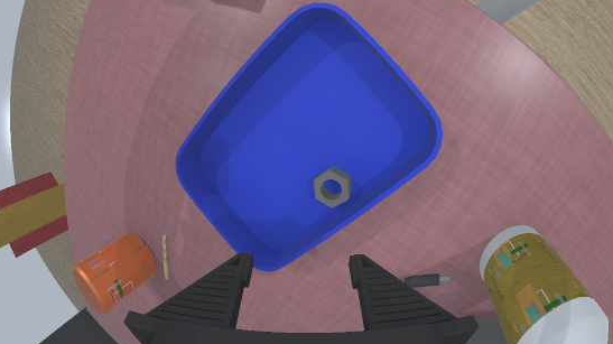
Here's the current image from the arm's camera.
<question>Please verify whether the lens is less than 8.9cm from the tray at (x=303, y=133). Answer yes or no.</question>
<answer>No</answer>
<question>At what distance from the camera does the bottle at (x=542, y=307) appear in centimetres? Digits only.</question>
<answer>9.2</answer>
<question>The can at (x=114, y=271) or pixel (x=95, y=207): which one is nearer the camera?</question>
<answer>can at (x=114, y=271)</answer>
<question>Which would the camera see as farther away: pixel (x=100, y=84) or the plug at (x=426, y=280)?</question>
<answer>pixel (x=100, y=84)</answer>
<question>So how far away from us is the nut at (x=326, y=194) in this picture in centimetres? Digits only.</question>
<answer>20.4</answer>
